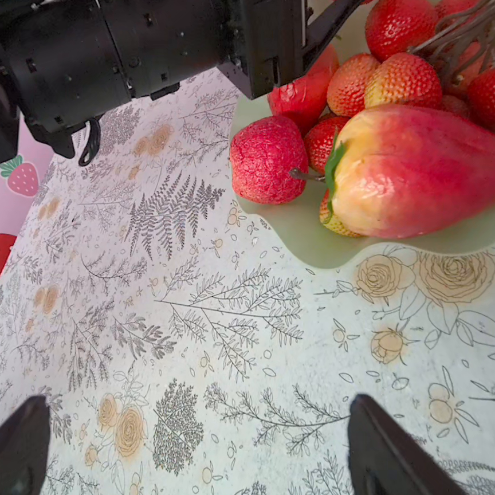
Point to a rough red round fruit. (266, 158)
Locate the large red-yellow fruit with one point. (423, 175)
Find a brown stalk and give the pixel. (489, 20)
